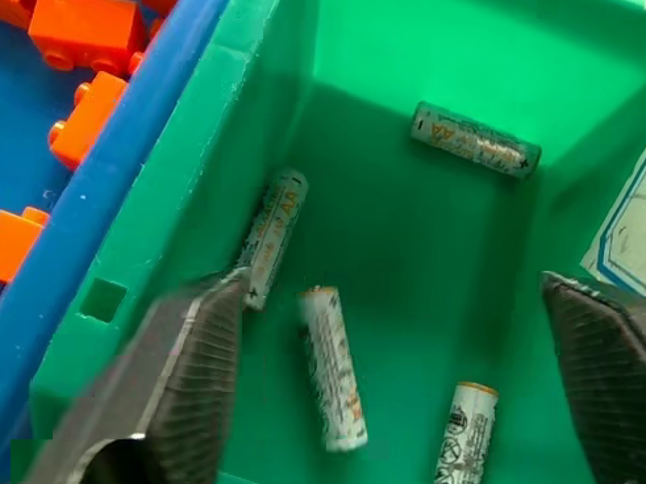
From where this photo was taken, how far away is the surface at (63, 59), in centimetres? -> 18.5 centimetres.
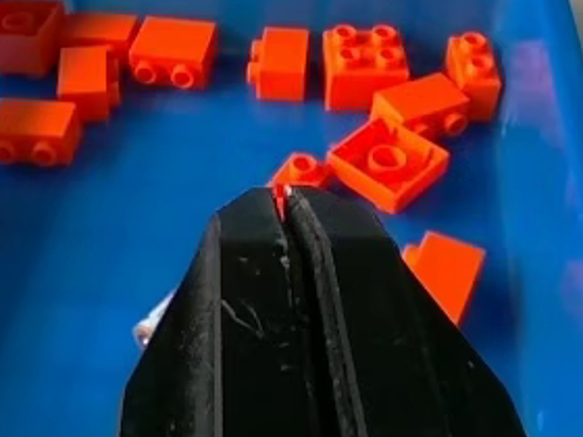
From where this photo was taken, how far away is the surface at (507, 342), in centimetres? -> 24.0 centimetres.
